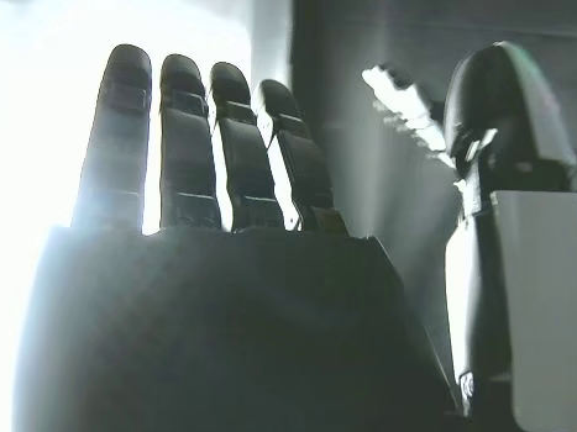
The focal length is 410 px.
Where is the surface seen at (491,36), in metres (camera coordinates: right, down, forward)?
(0.414, -0.371, 0.799)

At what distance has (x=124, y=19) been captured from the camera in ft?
1.924

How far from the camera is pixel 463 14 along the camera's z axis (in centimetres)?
80.5

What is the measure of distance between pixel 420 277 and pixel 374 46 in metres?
0.541

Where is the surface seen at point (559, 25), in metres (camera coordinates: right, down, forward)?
(0.533, -0.380, 0.749)

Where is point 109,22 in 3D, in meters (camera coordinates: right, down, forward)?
(-0.236, -0.257, 0.571)

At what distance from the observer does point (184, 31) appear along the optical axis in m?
0.676

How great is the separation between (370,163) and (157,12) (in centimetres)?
52.4

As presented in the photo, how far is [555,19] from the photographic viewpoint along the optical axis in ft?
2.454

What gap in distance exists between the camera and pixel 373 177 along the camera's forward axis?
37.21 inches

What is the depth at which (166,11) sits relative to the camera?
640 millimetres

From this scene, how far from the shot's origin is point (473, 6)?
79.5 cm

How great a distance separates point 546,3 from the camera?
0.745m

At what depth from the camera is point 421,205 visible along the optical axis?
925mm
